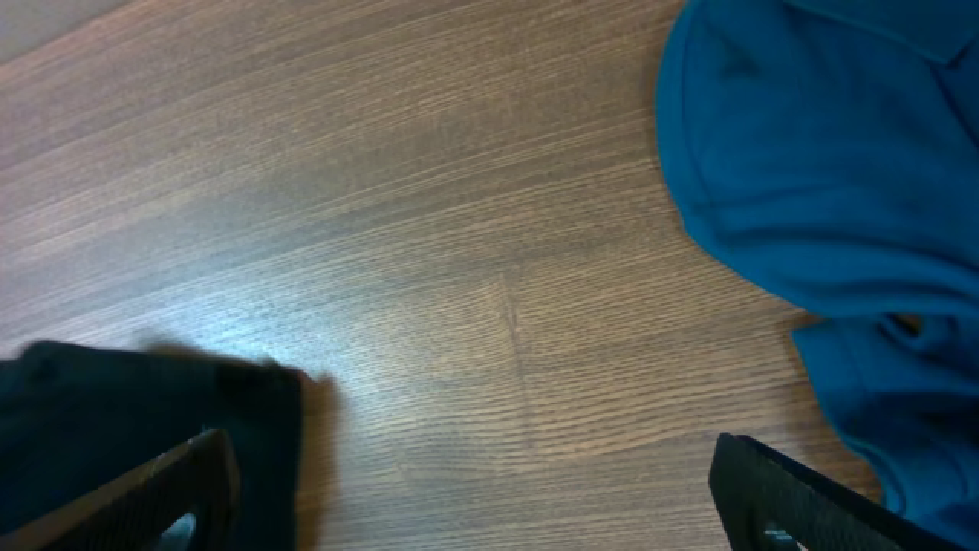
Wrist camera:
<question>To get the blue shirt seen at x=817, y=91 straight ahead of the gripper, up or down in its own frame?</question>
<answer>up</answer>
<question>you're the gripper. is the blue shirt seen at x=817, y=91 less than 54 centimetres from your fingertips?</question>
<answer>yes</answer>
